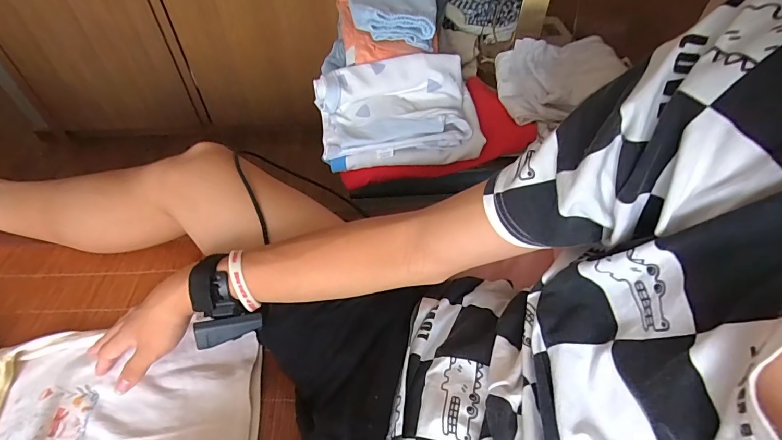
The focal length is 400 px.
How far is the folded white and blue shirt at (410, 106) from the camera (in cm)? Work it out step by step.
Edge pixels: (320, 113), (476, 113)
Actual size: about 23.6 cm
Size in pixels = 476 - 320 = 156 px
Distance from the camera = focal length * actual size / size in pixels = 400 * 23.6 / 156 = 60.5 cm
